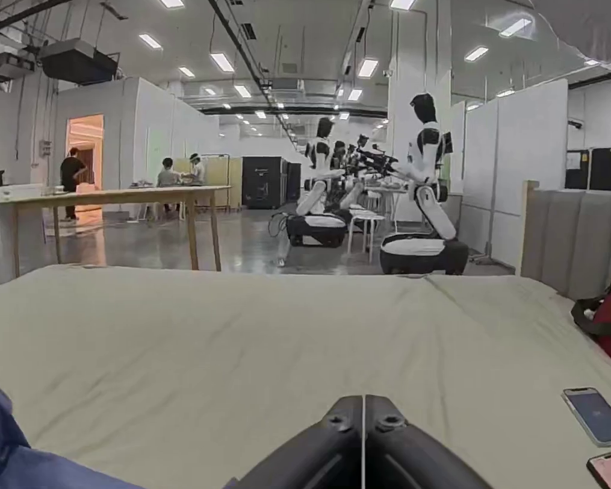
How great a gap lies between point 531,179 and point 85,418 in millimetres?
3212

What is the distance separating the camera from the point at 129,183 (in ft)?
21.547

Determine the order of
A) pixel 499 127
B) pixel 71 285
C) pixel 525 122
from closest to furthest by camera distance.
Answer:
1. pixel 71 285
2. pixel 525 122
3. pixel 499 127

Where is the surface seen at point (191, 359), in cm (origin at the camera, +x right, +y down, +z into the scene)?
(-21.5, 20.6, 58.8)

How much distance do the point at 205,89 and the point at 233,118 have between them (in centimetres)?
130.8

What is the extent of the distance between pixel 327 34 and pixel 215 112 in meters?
3.390

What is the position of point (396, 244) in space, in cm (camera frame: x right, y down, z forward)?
(71.0, -0.4, 261.1)

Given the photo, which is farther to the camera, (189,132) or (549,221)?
(189,132)

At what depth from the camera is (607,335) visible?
50.4 cm

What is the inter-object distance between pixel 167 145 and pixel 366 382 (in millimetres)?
8342

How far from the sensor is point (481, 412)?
40.6cm

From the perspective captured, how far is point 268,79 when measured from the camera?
830.0cm

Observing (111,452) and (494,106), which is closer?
(111,452)

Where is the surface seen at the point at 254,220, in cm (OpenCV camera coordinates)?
(-99.4, -47.4, 665.1)

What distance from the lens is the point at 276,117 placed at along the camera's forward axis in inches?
312.63

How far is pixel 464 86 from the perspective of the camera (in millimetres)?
7820

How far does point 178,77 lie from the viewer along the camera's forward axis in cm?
782.8

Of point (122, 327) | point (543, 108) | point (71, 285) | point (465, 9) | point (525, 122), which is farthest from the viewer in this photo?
point (465, 9)

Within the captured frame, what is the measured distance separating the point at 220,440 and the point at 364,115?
27.511ft

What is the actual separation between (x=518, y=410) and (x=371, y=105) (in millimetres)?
8579

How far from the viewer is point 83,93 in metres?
6.246

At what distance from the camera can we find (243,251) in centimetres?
400.5

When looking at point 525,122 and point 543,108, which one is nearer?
point 543,108
